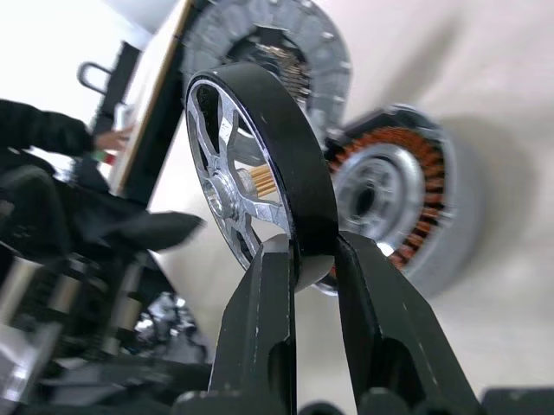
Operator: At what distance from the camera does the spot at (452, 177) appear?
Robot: 13.3 cm.
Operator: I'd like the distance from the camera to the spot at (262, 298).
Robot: 6.8 cm.
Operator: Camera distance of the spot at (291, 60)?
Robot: 17.7 cm.
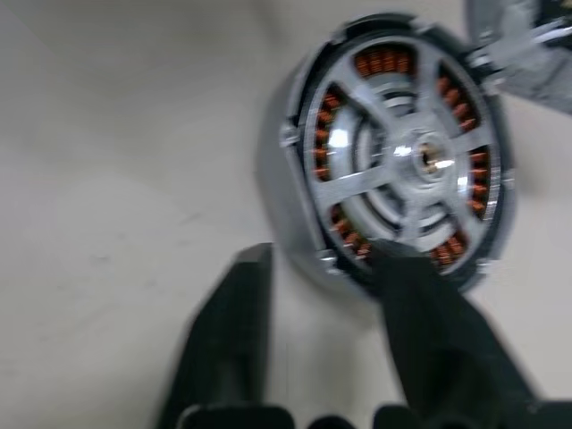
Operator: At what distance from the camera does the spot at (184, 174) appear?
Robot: 11.7 cm.
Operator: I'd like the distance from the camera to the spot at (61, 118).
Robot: 10.3 cm.
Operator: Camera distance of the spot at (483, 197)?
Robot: 13.0 cm.
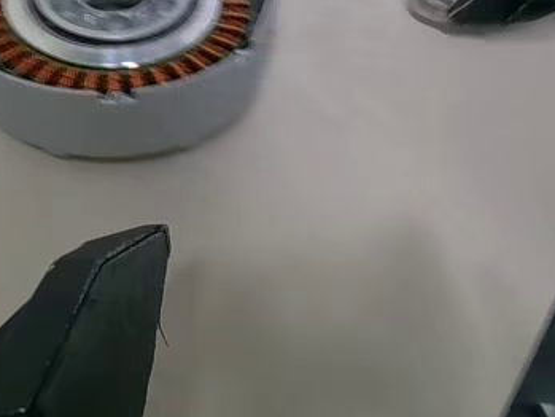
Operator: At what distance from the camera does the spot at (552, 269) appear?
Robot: 17.0 cm.
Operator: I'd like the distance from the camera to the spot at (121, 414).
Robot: 8.3 cm.
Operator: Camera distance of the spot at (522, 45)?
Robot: 21.6 cm.
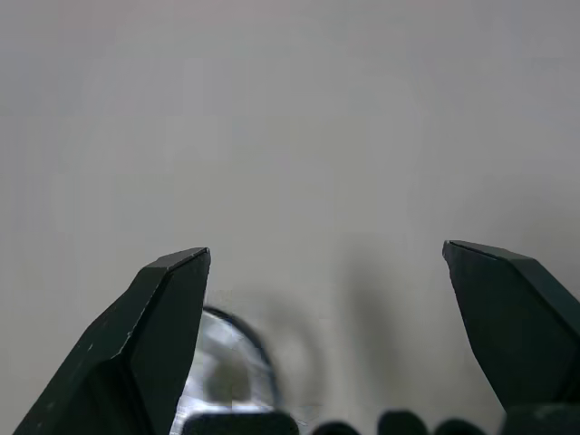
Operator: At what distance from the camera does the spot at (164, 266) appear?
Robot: 7.7 cm.
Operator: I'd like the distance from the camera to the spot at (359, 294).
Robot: 19.4 cm.
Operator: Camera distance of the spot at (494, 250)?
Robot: 8.5 cm.
